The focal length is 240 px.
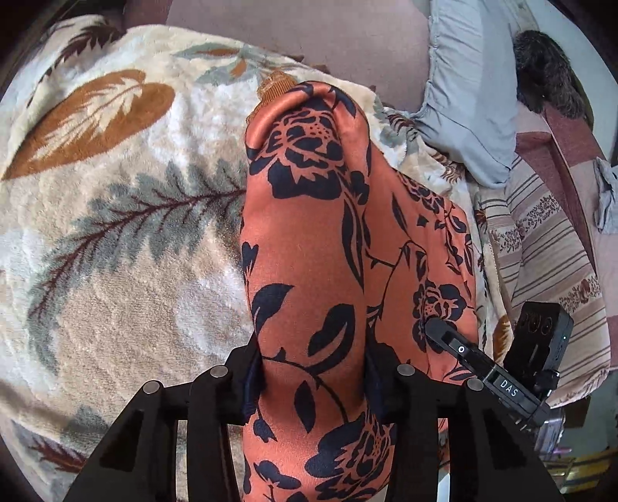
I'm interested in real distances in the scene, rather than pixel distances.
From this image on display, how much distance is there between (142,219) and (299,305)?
124 millimetres

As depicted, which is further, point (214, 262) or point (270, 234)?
point (214, 262)

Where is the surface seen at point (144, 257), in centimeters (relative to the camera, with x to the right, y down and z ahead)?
(-10.7, -0.4, 12.7)

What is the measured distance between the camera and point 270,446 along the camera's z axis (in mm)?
77

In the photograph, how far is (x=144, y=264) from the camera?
12.6cm

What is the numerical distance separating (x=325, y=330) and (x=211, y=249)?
0.344 feet

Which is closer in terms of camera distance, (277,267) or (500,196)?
(277,267)

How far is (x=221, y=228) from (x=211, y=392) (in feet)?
0.389

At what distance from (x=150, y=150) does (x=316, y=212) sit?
14.5 cm

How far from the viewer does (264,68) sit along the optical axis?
198mm

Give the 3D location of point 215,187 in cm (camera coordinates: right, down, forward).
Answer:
(-7.0, -5.6, 16.0)

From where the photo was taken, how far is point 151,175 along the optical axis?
5.32 inches

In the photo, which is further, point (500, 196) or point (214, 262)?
point (500, 196)

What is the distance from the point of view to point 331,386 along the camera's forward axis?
8.1 cm

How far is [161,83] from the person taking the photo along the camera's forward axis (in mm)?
133

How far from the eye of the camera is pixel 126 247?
121 millimetres

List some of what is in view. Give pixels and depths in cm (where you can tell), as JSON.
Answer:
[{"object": "striped cloth", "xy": [548, 251]}, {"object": "cream leaf-patterned blanket", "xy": [116, 231], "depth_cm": 11.7}, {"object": "grey pillow", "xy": [467, 96]}]

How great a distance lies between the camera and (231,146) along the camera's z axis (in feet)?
0.548
